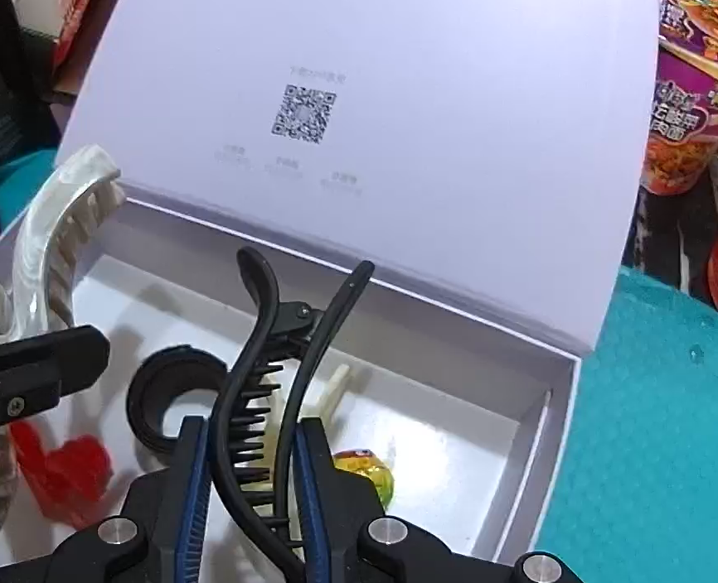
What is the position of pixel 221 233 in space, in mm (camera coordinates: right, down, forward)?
(-48, -20, 174)

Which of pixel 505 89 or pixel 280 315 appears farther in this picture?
pixel 505 89

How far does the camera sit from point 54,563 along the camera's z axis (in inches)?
2.36

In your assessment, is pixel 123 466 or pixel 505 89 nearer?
pixel 505 89

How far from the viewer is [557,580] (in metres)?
0.068

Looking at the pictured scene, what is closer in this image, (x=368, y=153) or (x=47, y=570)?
(x=47, y=570)

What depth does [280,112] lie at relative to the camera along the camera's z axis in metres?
0.167

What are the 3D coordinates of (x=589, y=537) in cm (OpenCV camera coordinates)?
(9.1, 9.0, 16.3)

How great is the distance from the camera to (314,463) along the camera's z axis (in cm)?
9.8

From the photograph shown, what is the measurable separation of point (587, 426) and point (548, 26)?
0.482ft

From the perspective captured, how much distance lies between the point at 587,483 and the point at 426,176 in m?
0.129

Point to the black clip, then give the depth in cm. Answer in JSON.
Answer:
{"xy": [225, 419], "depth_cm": 10.6}

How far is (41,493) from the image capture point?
0.150 meters

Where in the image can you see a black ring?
(172, 395)

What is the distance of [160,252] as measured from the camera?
0.204 m

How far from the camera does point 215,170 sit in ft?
0.563

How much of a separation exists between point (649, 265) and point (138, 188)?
0.255m

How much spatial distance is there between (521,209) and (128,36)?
0.566 ft

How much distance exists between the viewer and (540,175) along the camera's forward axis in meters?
0.147
